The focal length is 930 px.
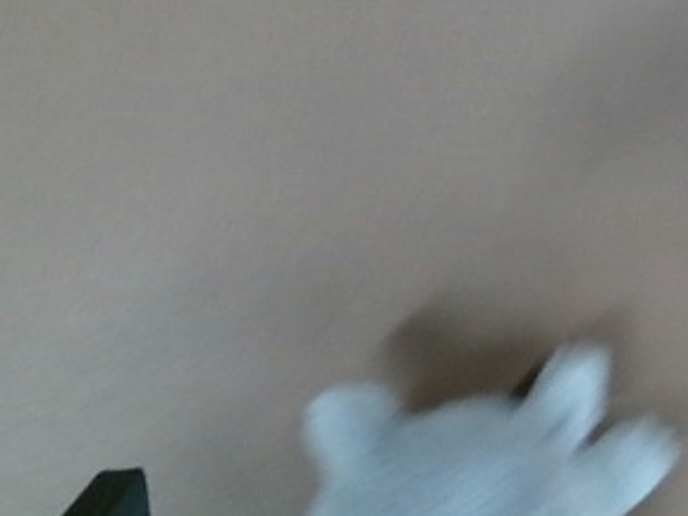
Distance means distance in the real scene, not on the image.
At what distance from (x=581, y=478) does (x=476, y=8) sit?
140 mm

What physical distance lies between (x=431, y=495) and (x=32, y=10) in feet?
0.626

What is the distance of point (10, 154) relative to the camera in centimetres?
31.1

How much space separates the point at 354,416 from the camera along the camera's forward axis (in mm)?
276

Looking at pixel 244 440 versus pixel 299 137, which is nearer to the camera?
pixel 299 137

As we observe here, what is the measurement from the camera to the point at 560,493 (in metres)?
0.252

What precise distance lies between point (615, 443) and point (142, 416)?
15.2cm

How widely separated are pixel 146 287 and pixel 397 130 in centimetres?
9.6

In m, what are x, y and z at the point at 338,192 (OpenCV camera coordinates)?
(-0.001, -0.021, 0.291)

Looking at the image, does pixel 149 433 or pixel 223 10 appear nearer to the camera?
pixel 223 10

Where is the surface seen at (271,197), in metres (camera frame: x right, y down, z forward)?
(-0.022, -0.020, 0.295)

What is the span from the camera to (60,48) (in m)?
0.300

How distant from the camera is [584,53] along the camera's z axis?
26.7 cm

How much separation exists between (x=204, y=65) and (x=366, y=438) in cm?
12.3

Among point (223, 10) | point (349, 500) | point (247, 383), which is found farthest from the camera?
point (247, 383)

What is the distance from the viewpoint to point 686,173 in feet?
0.879

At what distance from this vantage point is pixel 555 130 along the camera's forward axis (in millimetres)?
274

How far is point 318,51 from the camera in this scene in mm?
283

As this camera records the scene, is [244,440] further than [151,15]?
Yes

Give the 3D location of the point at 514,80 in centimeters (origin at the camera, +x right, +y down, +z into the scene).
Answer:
(5.2, -5.4, 27.3)

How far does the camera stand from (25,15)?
300 mm

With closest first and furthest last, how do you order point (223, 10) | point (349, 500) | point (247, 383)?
point (349, 500)
point (223, 10)
point (247, 383)

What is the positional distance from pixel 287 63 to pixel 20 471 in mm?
164
